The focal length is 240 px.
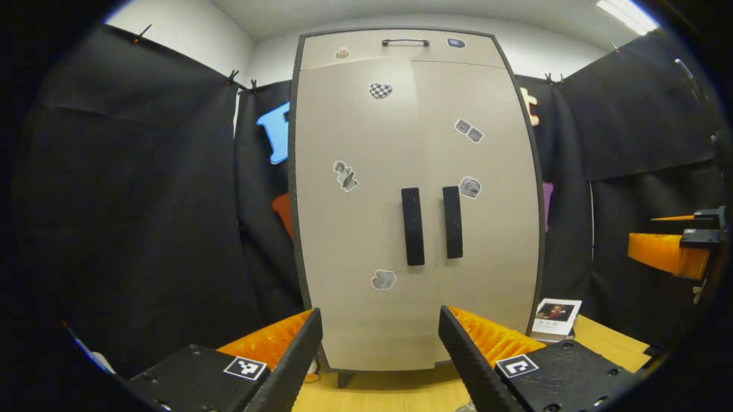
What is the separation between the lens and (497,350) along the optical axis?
0.077m

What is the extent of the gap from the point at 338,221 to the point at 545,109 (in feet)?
3.759

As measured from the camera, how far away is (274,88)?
101.2 centimetres

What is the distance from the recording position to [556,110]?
0.805 metres

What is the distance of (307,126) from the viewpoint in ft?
1.396

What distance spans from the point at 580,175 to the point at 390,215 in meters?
1.028

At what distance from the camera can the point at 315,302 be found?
0.419m

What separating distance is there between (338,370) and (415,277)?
0.331 metres

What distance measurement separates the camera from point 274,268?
1050 mm

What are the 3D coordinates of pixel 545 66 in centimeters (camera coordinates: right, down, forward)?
(123.5, -114.3, 104.4)

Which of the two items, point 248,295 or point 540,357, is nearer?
point 540,357

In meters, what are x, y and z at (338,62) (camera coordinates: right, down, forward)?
(-0.068, -0.357, 0.440)

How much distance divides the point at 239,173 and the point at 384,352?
988 millimetres

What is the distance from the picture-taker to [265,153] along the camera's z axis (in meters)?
1.041

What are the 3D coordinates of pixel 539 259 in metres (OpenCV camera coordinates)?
(0.352, 0.127, 0.391)

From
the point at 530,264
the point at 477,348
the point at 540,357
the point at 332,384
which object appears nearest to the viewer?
the point at 540,357

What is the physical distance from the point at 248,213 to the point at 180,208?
1.182 ft

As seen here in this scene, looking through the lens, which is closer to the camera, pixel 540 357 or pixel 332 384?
pixel 540 357

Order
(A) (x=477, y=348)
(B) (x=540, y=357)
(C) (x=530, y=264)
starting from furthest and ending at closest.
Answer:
(C) (x=530, y=264), (A) (x=477, y=348), (B) (x=540, y=357)

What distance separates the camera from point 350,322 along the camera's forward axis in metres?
0.416

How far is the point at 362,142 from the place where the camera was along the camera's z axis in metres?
0.415

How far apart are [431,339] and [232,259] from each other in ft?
2.876

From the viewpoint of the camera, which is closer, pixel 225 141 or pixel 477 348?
pixel 477 348
